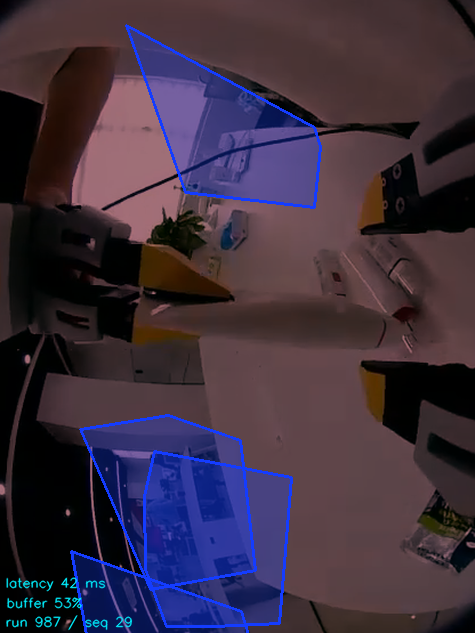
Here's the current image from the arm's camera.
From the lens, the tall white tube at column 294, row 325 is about 12.4 cm away.
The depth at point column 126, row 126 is 155.3 cm.
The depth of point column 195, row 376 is 365.3 cm.
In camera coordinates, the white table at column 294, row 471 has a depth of 40.9 cm.
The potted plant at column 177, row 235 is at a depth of 96.5 cm.
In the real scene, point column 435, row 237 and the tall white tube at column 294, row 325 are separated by 21.1 cm, point to point.
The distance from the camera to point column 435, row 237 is 18.4 cm.
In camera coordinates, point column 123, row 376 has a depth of 351.6 cm.
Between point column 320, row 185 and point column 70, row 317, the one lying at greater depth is point column 320, row 185.
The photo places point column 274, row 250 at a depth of 55.8 cm.
